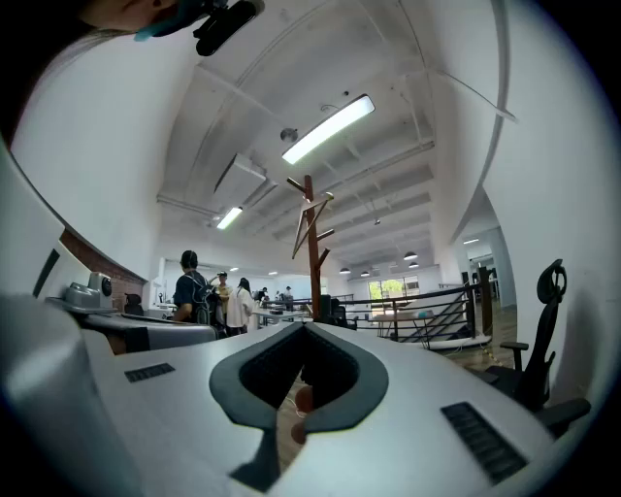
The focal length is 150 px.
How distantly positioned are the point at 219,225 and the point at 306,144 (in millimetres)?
2660

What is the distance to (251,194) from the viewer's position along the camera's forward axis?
2.180 m

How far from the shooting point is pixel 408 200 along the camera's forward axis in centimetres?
344.3

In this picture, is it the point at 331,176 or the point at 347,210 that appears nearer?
the point at 331,176

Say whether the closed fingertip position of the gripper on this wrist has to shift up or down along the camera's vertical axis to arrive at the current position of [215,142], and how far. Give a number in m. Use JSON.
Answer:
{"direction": "up", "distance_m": 1.548}

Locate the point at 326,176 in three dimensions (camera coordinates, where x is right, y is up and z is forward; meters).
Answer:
(0.333, 1.397, 2.678)

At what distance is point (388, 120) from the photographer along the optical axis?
1.585m

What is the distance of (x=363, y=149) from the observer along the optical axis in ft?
7.006

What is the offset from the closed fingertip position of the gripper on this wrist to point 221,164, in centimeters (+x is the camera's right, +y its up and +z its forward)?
(-141.4, 140.3, 187.3)

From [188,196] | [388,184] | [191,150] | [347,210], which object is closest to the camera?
[191,150]

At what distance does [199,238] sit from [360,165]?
432.2 centimetres

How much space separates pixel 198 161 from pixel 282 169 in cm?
141.1

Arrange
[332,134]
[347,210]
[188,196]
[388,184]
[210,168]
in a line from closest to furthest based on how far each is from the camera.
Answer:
[332,134] < [210,168] < [188,196] < [388,184] < [347,210]

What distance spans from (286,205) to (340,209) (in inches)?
56.84

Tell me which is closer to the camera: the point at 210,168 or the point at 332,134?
the point at 332,134

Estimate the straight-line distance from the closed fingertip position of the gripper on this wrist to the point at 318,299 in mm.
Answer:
345

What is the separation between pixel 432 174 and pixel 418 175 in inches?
12.86

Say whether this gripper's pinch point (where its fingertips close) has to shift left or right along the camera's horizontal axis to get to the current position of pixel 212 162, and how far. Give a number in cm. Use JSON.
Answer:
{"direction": "left", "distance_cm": 154.0}

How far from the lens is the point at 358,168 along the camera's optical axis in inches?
94.72

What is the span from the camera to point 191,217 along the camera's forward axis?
3.181 metres

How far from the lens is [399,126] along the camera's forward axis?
1.643 m

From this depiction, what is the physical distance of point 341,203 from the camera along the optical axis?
3.749 m

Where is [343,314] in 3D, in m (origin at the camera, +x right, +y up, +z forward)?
(0.524, -1.051, 2.140)

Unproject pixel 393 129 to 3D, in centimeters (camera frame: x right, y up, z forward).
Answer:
(129.6, 182.5, 171.0)

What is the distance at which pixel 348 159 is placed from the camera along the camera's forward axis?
7.621 ft

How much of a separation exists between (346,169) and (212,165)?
7.690 ft

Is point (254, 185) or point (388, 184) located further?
point (388, 184)
